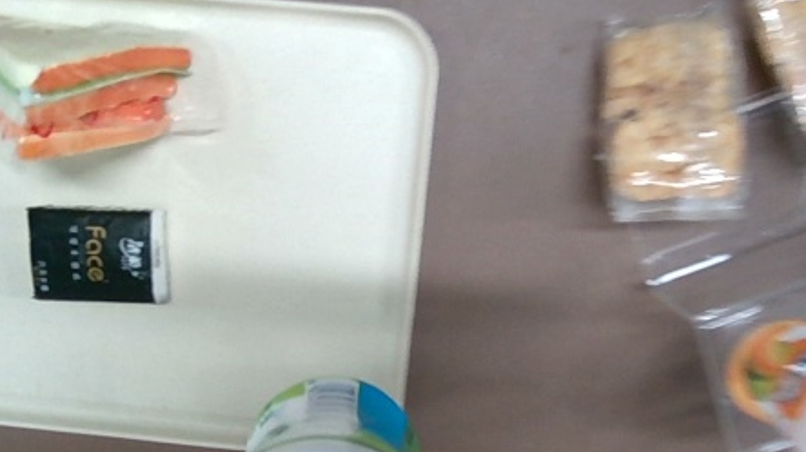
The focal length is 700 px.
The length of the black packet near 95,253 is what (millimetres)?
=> I make the black packet near 95,253 about 74 millimetres.
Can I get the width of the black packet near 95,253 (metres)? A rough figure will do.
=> Approximately 0.05 metres.
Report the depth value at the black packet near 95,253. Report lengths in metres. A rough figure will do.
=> Approximately 0.39 metres.
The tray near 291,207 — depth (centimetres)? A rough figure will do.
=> About 42 centimetres from the camera.
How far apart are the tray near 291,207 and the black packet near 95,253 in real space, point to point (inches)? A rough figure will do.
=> I get 4 inches.
